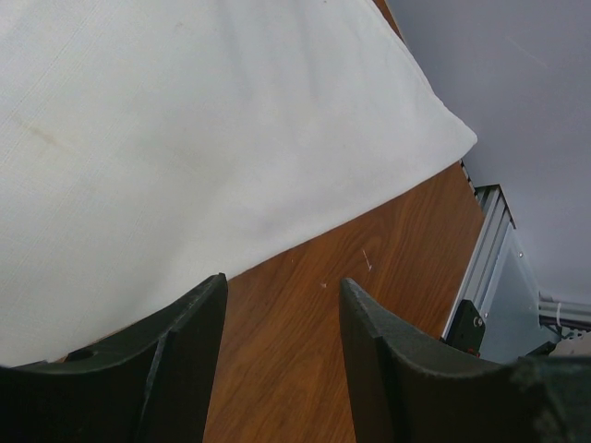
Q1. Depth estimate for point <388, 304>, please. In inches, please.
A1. 14.7

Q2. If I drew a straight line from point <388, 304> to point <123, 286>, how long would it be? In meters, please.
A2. 0.259

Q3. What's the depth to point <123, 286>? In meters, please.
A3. 0.205

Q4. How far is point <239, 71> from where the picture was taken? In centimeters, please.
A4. 25.8

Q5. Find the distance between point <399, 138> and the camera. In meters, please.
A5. 0.389

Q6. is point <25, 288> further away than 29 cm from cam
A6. nope

